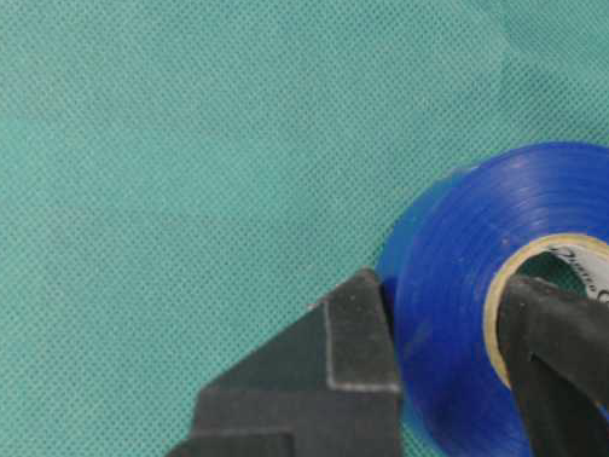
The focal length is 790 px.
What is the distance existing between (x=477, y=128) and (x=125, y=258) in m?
0.083

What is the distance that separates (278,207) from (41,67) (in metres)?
0.057

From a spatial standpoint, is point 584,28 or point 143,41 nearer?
point 143,41

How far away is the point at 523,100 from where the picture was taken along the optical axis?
0.597ft

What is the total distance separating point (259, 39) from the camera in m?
0.171

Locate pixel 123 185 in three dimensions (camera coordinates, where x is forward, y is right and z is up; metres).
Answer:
(0.163, -0.038, 0.009)

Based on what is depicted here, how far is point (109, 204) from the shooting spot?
0.531 feet

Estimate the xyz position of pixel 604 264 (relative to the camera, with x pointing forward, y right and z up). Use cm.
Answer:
(16.8, 6.3, -0.8)

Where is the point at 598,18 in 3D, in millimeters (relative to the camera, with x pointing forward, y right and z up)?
(188, 69, 49)

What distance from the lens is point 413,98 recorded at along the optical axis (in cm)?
17.7

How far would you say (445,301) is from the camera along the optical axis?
146mm

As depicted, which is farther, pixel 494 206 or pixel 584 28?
pixel 584 28

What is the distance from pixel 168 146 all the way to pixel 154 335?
40 mm

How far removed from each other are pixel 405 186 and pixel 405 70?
0.026 m

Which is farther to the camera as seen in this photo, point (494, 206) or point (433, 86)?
point (433, 86)

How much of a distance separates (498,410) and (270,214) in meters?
0.063

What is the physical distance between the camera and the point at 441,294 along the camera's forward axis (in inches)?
5.67

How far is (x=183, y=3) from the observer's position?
0.553ft

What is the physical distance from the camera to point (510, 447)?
165mm

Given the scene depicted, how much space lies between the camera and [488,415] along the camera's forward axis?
16.3 centimetres

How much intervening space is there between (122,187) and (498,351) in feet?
0.277
